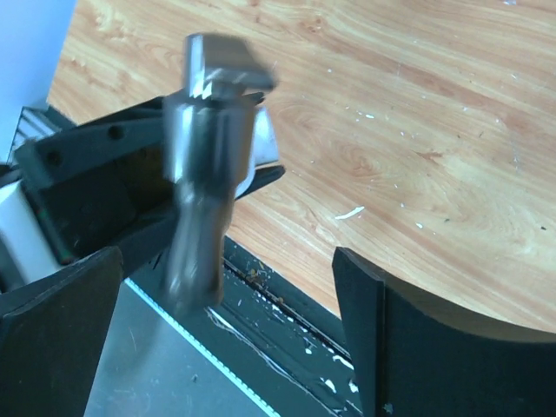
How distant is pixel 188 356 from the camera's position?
0.526 metres

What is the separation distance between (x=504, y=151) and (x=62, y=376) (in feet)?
1.289

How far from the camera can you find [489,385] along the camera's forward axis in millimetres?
60

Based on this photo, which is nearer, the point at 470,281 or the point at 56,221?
the point at 56,221

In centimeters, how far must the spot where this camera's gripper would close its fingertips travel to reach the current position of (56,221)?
9.3

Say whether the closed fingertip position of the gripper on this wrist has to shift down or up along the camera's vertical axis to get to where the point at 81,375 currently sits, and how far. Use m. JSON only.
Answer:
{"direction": "down", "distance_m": 0.032}

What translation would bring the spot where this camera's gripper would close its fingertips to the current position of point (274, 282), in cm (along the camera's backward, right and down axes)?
(-32.7, 1.6, 7.5)

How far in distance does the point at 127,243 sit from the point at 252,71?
0.413ft

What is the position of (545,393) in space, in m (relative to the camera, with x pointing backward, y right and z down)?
(-0.054, 0.036, 0.025)

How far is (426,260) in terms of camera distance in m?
0.399

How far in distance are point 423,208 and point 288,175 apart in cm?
15.2

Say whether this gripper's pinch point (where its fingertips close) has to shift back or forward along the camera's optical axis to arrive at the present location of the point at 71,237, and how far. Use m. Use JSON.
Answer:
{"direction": "forward", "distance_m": 0.032}

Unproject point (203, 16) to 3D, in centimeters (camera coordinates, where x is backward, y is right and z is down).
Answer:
(-48.5, -9.9, -25.6)

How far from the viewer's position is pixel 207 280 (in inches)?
4.43

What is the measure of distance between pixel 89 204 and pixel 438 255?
1.099ft

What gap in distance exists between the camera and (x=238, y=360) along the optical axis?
49.1 cm

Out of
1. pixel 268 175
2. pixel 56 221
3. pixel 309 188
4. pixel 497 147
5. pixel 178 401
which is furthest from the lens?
pixel 178 401

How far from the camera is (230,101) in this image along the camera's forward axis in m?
0.104

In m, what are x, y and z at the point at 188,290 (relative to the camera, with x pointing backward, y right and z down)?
(-0.111, -0.027, 0.025)

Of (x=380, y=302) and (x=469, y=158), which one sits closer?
(x=380, y=302)

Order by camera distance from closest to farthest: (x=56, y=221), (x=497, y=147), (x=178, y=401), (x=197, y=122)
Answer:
(x=197, y=122) → (x=56, y=221) → (x=497, y=147) → (x=178, y=401)

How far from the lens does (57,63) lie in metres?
0.606

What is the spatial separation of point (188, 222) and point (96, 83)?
567mm

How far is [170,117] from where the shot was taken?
10.7 centimetres

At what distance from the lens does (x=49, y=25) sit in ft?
1.959

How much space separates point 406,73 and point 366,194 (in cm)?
13.0

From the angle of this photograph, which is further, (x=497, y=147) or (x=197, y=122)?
(x=497, y=147)
